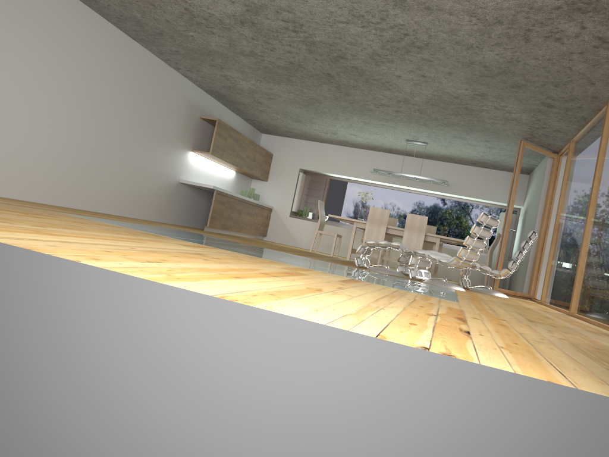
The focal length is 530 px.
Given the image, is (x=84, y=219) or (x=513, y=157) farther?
(x=513, y=157)

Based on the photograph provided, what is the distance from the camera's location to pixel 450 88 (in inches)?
260

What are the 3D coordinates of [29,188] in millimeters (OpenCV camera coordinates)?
(-3165, -280, 6066)

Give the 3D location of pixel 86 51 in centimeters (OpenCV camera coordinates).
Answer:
(-270, -199, 652)

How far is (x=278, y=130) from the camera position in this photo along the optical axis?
11689 millimetres

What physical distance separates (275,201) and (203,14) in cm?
663

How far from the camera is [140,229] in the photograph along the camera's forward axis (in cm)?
487

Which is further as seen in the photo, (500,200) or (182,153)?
(500,200)

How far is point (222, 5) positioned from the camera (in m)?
5.55

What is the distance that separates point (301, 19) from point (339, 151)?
6.55 m

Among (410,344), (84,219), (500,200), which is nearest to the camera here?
(410,344)

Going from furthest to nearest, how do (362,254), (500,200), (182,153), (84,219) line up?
(500,200) > (182,153) > (362,254) > (84,219)

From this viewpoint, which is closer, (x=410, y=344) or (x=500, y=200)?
(x=410, y=344)

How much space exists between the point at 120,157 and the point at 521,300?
606 cm

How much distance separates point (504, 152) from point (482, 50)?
14.5 feet

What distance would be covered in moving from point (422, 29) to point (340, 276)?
8.67 ft

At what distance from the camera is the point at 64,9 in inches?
239

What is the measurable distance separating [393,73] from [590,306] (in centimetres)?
341

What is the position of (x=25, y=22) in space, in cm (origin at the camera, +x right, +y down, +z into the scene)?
(-296, -202, 559)

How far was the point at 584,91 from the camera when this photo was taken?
582cm

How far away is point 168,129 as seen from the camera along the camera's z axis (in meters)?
8.61

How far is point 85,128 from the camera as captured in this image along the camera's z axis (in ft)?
22.2

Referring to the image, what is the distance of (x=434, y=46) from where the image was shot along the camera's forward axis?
5443 millimetres
